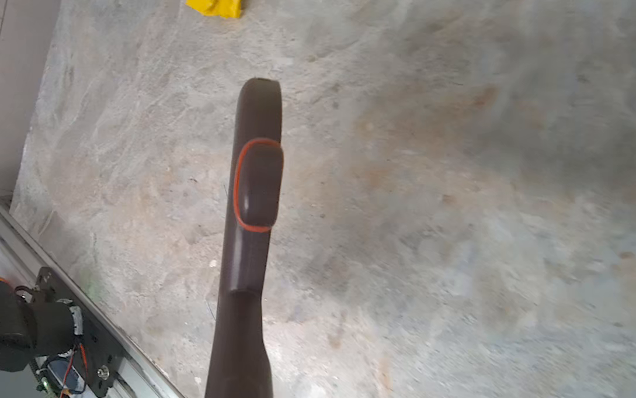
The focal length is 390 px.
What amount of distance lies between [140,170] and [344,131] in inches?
9.40

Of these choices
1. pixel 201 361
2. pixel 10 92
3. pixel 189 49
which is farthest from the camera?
pixel 10 92

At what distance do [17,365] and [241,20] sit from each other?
405mm

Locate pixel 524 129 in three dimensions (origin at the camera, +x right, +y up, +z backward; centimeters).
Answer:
(11.9, 3.5, -29.2)

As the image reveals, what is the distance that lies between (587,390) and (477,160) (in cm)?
14.1

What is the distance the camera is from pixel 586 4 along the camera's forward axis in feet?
0.96

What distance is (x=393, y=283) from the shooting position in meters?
0.30

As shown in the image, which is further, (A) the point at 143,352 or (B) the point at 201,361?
(A) the point at 143,352

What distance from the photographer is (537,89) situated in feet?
0.96

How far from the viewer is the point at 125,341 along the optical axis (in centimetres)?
39.8

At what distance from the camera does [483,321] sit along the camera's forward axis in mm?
277

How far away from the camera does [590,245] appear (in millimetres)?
267

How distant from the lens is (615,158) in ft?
0.89

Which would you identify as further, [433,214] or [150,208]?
[150,208]

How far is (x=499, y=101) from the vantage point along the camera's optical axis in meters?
0.30

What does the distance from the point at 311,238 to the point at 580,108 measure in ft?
0.57

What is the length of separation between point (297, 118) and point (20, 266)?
482mm

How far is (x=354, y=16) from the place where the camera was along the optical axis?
353mm

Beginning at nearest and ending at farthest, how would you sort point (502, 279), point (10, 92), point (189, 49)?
point (502, 279), point (189, 49), point (10, 92)

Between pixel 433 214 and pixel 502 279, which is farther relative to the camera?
pixel 433 214

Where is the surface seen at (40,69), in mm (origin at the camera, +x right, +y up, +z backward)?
(-455, 204, -607)

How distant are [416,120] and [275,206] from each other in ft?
0.63

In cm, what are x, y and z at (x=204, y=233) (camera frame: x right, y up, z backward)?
(-11.3, -3.2, -37.8)
